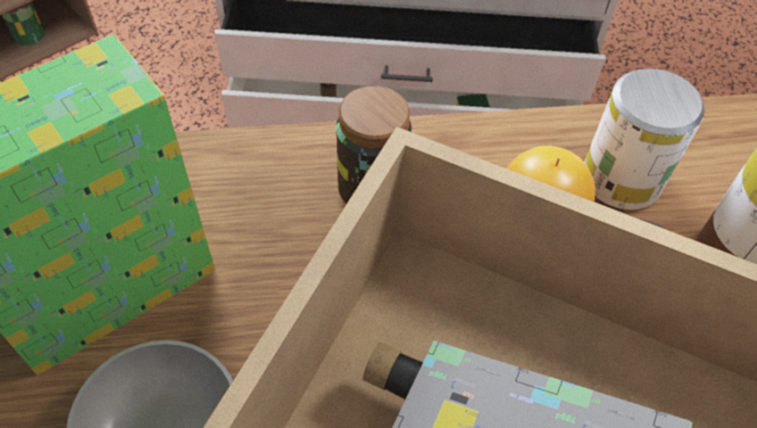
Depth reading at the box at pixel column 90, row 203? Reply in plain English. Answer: It's 48.3 cm away.
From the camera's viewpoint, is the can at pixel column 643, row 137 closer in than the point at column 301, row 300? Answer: no
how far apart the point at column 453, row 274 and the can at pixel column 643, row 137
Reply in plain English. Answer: Best guess: 18.9 cm.
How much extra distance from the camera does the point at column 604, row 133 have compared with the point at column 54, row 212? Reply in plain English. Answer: By about 16.7 cm.
